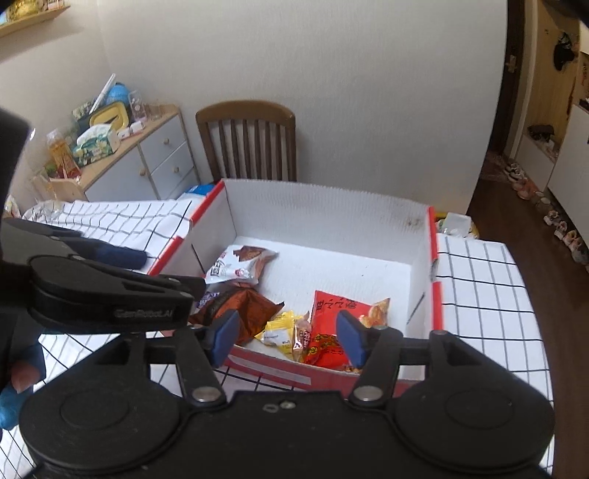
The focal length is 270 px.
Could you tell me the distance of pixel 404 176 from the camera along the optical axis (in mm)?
1043

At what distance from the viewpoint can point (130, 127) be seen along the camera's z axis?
847 millimetres

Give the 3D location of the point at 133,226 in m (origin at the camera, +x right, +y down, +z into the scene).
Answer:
(-0.311, -0.050, 0.485)

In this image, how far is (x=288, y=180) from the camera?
3.379 feet

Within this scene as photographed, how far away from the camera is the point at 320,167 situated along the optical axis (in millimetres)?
1102

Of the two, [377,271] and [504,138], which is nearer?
[377,271]

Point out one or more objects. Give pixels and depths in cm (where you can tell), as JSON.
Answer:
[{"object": "small clear-wrapped snack bar", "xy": [301, 337]}, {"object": "red snack bag", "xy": [333, 313]}, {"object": "wooden chair", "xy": [247, 140], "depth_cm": 104.2}]

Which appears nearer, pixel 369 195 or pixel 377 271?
pixel 369 195

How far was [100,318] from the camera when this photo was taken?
0.291 feet

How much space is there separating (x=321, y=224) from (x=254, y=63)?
808mm

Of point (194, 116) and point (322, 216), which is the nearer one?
point (322, 216)

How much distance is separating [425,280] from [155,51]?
3.996ft

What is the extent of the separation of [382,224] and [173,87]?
106.4cm

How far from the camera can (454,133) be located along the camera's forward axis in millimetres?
849

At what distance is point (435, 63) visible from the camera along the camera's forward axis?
67.7cm

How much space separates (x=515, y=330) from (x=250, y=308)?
360 mm

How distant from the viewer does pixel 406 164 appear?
39.48 inches

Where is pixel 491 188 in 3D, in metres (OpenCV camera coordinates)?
(1.665, -0.514, 1.760)
